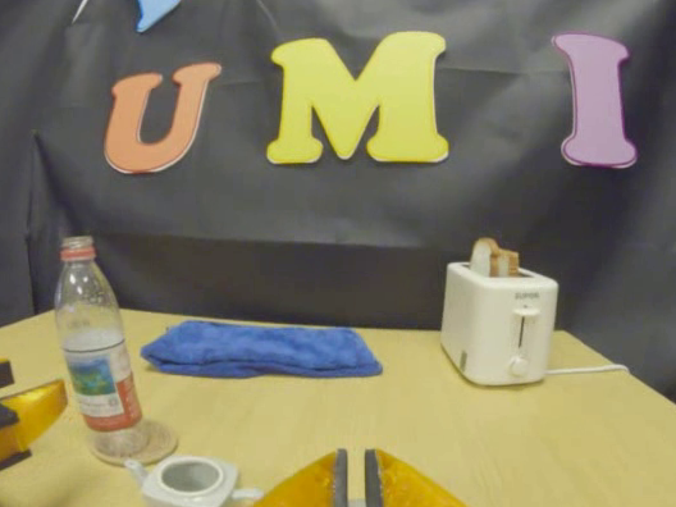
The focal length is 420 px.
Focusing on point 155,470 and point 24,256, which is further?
point 24,256

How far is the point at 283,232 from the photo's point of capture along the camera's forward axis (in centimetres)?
79.2

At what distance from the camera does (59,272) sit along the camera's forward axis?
899 mm

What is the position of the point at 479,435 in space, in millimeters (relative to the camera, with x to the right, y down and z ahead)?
(153, 225, 387)

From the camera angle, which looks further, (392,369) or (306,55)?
(306,55)

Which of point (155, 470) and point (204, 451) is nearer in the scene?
point (155, 470)

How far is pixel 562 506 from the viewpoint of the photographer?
24.3 centimetres

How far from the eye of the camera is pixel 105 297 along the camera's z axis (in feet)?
1.021

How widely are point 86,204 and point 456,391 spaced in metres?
0.921

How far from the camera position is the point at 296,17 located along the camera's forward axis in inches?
30.63

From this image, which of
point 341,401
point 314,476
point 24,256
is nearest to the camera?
point 314,476

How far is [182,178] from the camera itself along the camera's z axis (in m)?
0.838

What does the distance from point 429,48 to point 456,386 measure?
0.700 meters

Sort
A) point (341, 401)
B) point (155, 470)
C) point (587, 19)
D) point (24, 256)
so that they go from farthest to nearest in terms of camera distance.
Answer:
1. point (24, 256)
2. point (587, 19)
3. point (341, 401)
4. point (155, 470)

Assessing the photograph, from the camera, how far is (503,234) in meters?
0.702

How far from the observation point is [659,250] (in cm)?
58.0

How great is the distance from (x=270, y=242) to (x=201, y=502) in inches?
25.00

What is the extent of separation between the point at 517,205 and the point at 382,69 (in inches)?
15.75

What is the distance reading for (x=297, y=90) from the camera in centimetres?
78.5

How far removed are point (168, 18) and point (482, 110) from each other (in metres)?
0.855

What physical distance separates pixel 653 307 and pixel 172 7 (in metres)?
1.387

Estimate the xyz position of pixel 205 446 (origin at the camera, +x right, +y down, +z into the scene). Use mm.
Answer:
(-138, 220, 359)

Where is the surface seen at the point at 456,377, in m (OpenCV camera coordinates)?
(0.173, 0.205, 0.557)
